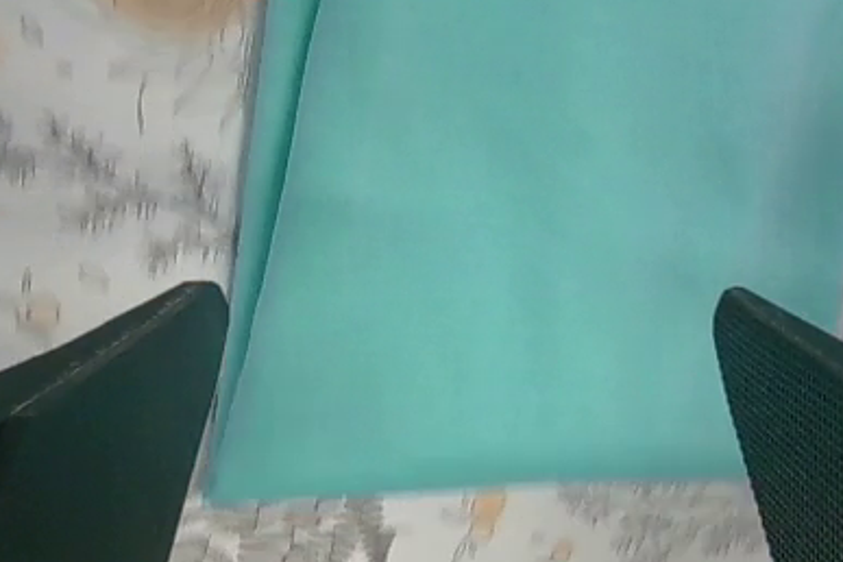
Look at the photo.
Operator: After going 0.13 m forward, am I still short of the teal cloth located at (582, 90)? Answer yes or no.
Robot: no
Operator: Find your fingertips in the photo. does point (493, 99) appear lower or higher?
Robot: higher
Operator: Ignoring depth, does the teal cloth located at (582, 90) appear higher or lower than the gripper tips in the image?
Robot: higher
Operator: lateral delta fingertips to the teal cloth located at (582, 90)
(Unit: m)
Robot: 0.033 m to the right
